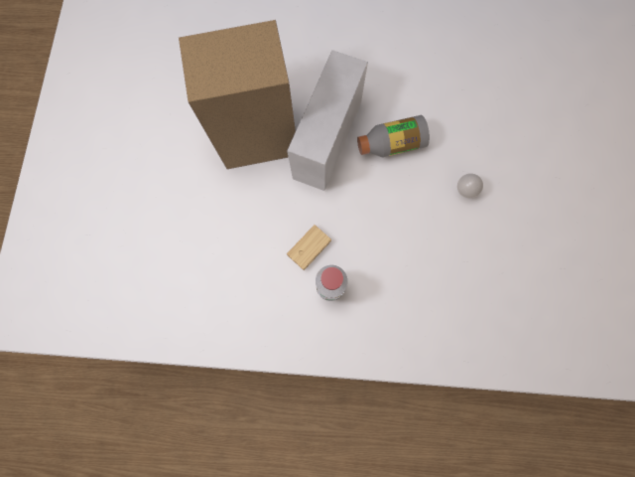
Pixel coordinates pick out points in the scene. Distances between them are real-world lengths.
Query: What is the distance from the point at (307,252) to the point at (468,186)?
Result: 27.5 centimetres
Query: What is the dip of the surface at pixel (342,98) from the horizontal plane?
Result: 0°
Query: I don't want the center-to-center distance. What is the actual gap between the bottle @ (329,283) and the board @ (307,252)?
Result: 2.5 centimetres
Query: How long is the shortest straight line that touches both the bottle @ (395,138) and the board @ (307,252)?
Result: 13.9 centimetres
